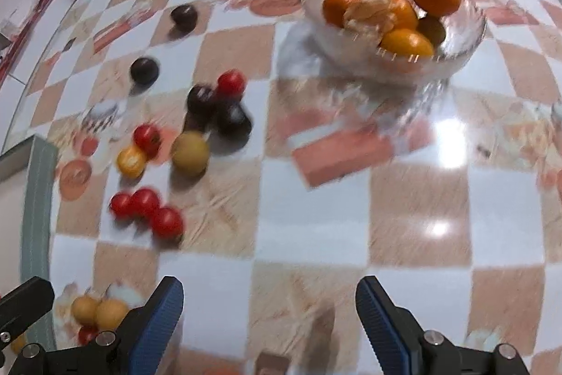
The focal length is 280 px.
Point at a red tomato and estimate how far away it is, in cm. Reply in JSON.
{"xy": [166, 222], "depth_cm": 16.3}
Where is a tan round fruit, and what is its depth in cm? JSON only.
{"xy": [85, 306], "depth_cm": 16.3}
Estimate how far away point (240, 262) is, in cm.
16.5
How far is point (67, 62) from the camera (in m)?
0.270
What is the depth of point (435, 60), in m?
0.113
